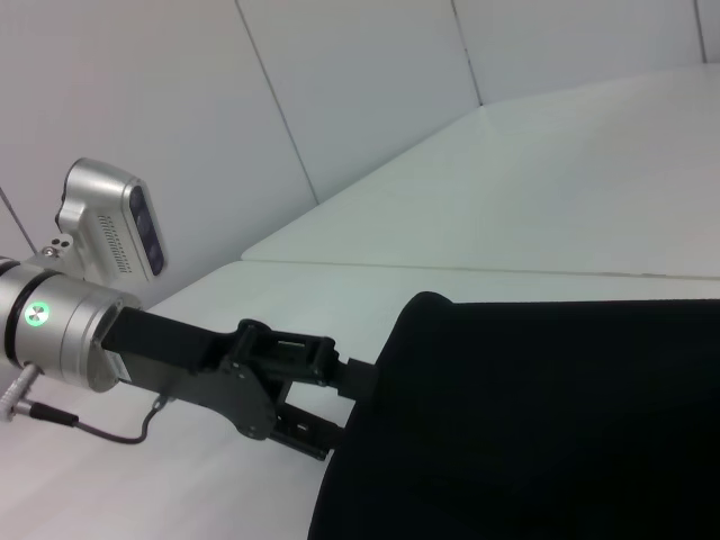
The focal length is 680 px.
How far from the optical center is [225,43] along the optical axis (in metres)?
0.968

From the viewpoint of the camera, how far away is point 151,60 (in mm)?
909

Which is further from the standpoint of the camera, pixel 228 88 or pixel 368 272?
pixel 228 88

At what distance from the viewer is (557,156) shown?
831 millimetres

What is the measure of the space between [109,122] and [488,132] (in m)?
0.557

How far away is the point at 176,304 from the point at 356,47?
1.696 feet

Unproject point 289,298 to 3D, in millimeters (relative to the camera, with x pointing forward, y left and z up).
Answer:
(721, 81, -28)

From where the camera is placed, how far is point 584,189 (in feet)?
2.293

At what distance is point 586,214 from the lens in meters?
0.637

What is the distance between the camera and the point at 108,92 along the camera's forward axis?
34.73 inches

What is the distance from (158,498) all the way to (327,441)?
156 millimetres

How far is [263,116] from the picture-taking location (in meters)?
1.014

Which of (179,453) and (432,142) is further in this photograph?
(432,142)

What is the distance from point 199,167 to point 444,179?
0.344 metres

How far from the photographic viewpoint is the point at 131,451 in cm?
53.7

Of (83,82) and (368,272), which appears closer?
(368,272)

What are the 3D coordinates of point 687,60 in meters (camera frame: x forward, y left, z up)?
(0.975, -0.455, 0.301)

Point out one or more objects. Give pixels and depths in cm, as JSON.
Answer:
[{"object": "pale panelled wall", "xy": [360, 101], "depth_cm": 111.2}]
